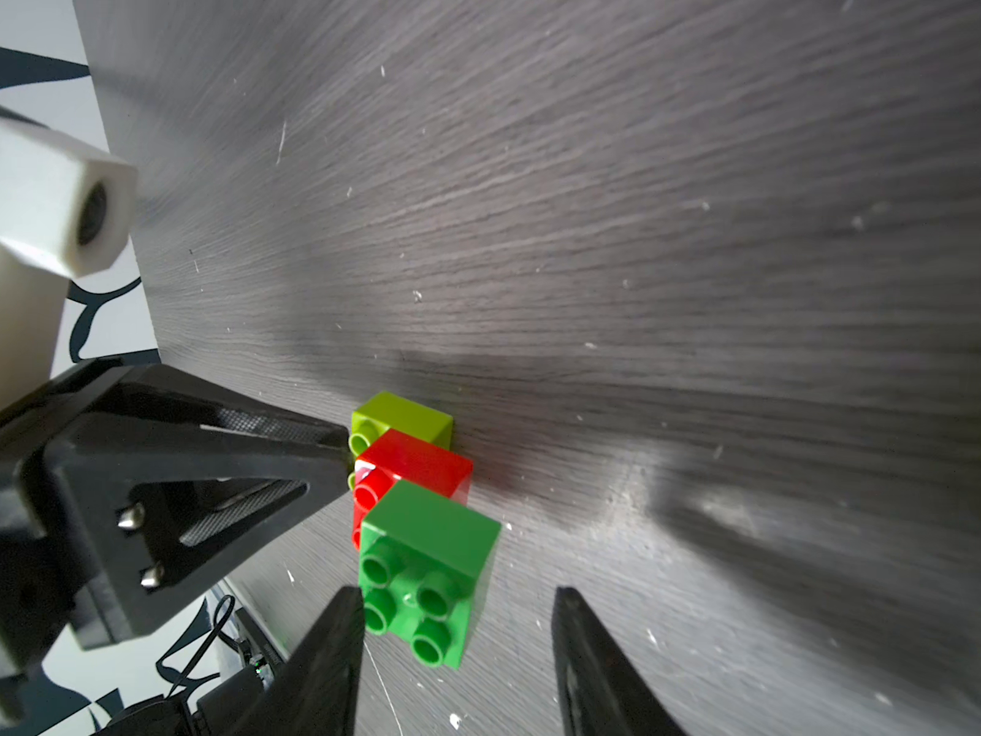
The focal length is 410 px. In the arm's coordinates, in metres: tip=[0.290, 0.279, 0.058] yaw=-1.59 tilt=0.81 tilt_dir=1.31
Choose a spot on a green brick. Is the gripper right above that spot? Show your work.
Green brick: at (424, 568)
Spot straight below the gripper: (469, 606)
Gap right in the picture ≈ -0.009 m
Gap up in the picture ≈ 0.008 m
Picture right, in the arm's axes = (cos(yaw), sin(yaw)) = (cos(-1.59), sin(-1.59)) = (-0.019, -1.000)
Picture up, in the arm's axes = (-sin(yaw), cos(yaw)) = (1.000, -0.019)
Move = gap right · picture right + gap up · picture up = -0.009 · (-0.019, -1.000) + 0.008 · (1.000, -0.019) = (0.008, 0.009) m
Goal = tip + move = (0.290, 0.279) + (0.008, 0.009) = (0.298, 0.288) m
Length of the move = √(0.008² + 0.009²) = 0.012 m
Lined up (within 0.02 m)? 0.012 < 0.02, so yes
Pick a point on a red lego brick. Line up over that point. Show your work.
Red lego brick: at (400, 458)
Spot straight below the gripper: (469, 606)
Gap right in the picture ≈ -0.043 m
Gap up in the picture ≈ 0.015 m
Picture right, in the arm's axes = (cos(yaw), sin(yaw)) = (cos(-1.59), sin(-1.59)) = (-0.019, -1.000)
Picture up, in the arm's axes = (-sin(yaw), cos(yaw)) = (1.000, -0.019)
Move = gap right · picture right + gap up · picture up = -0.043 · (-0.019, -1.000) + 0.015 · (1.000, -0.019) = (0.016, 0.043) m
Goal = tip + move = (0.290, 0.279) + (0.016, 0.043) = (0.306, 0.322) m
Length of the move = √(0.016² + 0.043²) = 0.046 m
Lined up already (within 0.02 m)? 0.046 ≥ 0.02, so no
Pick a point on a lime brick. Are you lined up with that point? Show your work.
Lime brick: at (387, 412)
Spot straight below the gripper: (469, 606)
Gap right in the picture ≈ -0.063 m
Gap up in the picture ≈ 0.020 m
Picture right, in the arm's axes = (cos(yaw), sin(yaw)) = (cos(-1.59), sin(-1.59)) = (-0.019, -1.000)
Picture up, in the arm's axes = (-sin(yaw), cos(yaw)) = (1.000, -0.019)
Move = gap right · picture right + gap up · picture up = -0.063 · (-0.019, -1.000) + 0.020 · (1.000, -0.019) = (0.021, 0.063) m
Goal = tip + move = (0.290, 0.279) + (0.021, 0.063) = (0.311, 0.342) m
Length of the move = √(0.021² + 0.063²) = 0.066 m
Lined up (within 0.02 m)? 0.066 ≥ 0.02, so no
